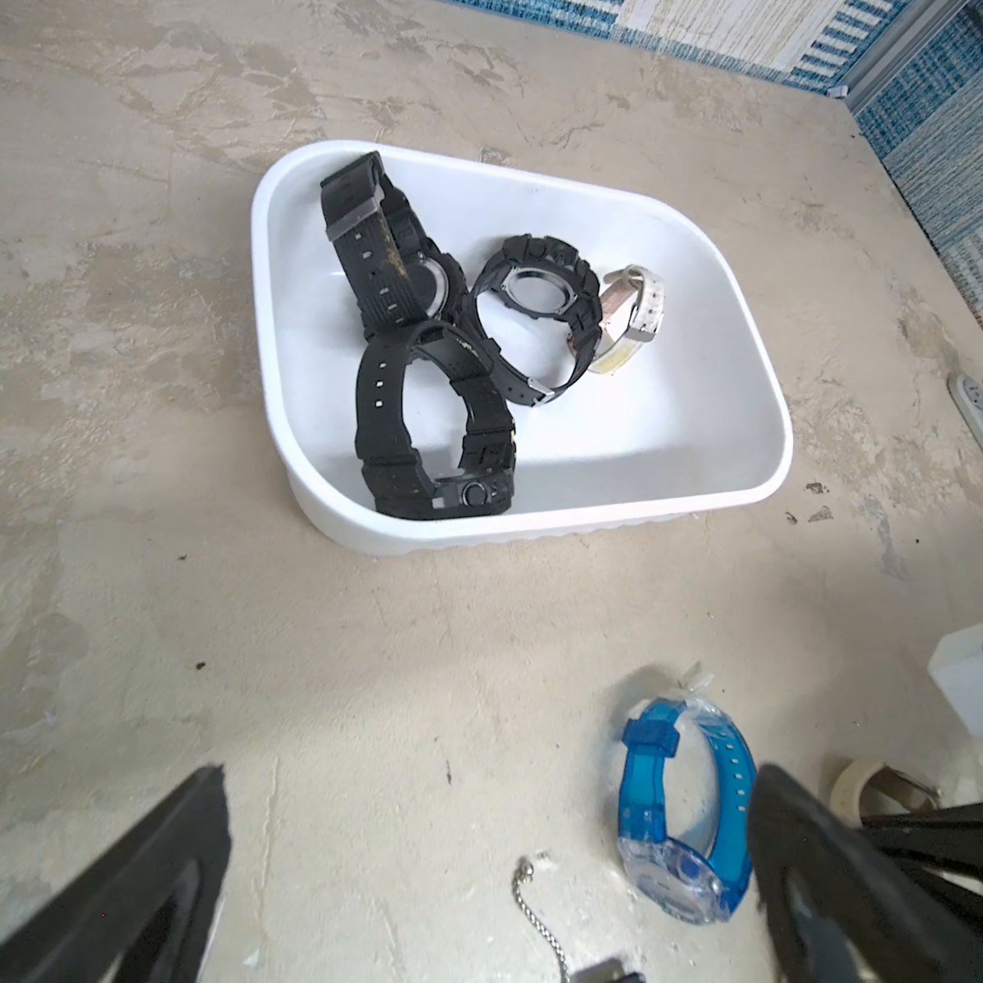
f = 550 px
**Which way should the white storage box located at (668, 438) slide to get closer to the centre of the photo, left or right? Return JSON.**
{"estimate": "left"}

**Which of the image's two halves, left or right, should you print if you want the blue watch located at (695, 885) in the print? Return JSON.**
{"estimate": "right"}

